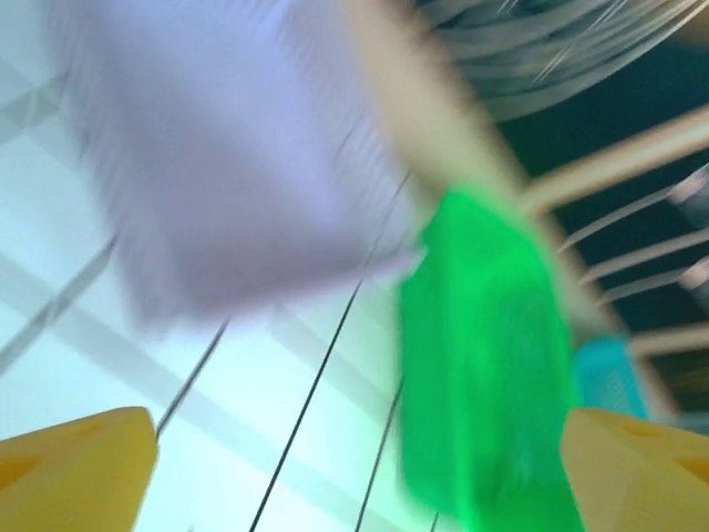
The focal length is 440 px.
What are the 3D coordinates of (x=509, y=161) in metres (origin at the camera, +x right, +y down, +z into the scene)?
(0.207, -0.141, 0.576)

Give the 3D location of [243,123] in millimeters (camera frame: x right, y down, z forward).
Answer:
(-108, -143, 431)

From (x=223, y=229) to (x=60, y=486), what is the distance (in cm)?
32.5

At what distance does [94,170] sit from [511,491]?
562 mm

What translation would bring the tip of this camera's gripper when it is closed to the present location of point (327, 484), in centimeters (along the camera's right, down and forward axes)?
(-2.3, 15.3, 28.3)

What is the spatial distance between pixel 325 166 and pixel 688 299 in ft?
1.861

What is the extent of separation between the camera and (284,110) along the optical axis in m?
0.478

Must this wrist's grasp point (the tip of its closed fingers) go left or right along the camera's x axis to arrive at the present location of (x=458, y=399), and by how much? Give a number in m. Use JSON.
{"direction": "right", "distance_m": 0.090}

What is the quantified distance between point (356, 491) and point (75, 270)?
294 millimetres

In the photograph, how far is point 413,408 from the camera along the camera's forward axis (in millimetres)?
437

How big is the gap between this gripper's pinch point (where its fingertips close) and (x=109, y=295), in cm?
26.8

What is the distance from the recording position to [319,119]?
48.0cm

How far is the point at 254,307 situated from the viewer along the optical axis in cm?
36.4

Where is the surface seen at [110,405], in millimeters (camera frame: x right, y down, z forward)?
(-157, 88, 281)

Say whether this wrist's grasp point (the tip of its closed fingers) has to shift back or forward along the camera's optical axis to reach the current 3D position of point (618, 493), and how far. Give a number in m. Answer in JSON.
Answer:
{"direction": "back", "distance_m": 0.018}

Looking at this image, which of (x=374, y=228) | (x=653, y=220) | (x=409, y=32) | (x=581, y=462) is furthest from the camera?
(x=653, y=220)

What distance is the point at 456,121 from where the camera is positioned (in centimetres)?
56.1

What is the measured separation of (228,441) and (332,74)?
1.202 ft

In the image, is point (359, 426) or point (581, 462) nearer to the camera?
point (581, 462)

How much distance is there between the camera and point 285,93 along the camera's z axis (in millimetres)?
487

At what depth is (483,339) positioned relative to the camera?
0.623 meters

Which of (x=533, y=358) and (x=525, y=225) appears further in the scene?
(x=525, y=225)

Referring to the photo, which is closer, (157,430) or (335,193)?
(157,430)

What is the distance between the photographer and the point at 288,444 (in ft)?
1.191

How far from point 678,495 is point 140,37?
1.490 ft

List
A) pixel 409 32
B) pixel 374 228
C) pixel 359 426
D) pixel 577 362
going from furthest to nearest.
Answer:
1. pixel 577 362
2. pixel 409 32
3. pixel 374 228
4. pixel 359 426

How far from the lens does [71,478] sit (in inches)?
2.72
